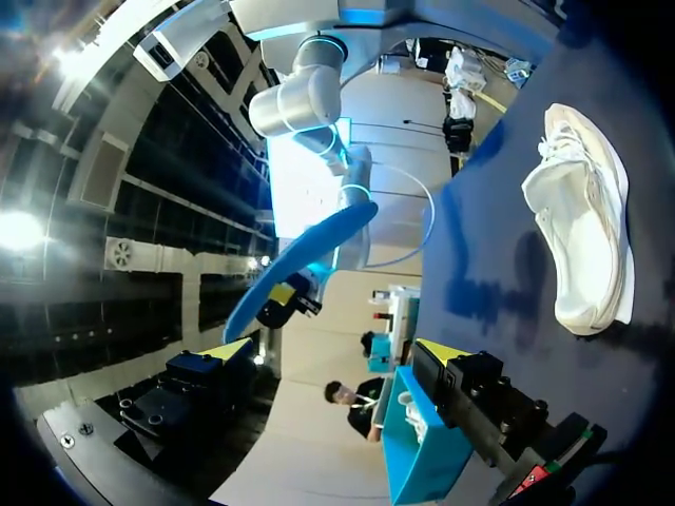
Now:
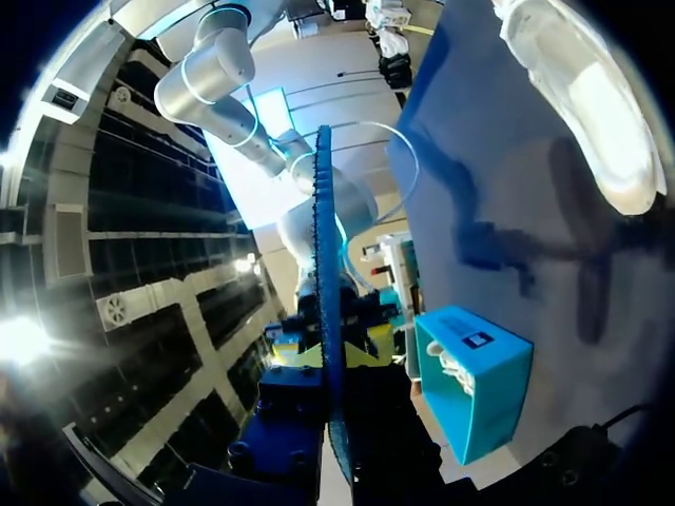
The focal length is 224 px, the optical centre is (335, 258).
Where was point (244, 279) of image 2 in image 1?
[251, 278]
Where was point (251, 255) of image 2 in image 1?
[266, 258]
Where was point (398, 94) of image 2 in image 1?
[452, 158]
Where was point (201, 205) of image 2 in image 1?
[238, 193]
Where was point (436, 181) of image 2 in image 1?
[455, 256]
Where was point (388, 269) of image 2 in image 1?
[390, 317]
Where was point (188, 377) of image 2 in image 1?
[163, 344]
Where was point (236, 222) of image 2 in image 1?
[264, 222]
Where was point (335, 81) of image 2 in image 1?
[400, 126]
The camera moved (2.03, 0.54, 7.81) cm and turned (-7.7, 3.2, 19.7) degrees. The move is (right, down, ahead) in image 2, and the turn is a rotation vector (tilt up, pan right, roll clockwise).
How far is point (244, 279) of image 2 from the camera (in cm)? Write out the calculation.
Same point in image 1: (251, 278)
Lens distortion: small
Corrected for the turn = (251, 278) rotated by (7.7, -3.2, -19.7) degrees = (244, 278)
Parallax in y = 278 - 279 = -1 px, too small to triangulate
Estimated depth ≈ 562.0 cm
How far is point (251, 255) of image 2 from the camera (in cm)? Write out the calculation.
Same point in image 1: (266, 258)
Lens distortion: small
Corrected for the turn = (266, 258) rotated by (7.7, -3.2, -19.7) degrees = (251, 254)
Parallax in y = 254 - 255 = -1 px, too small to triangulate
Estimated depth ≈ 616.3 cm
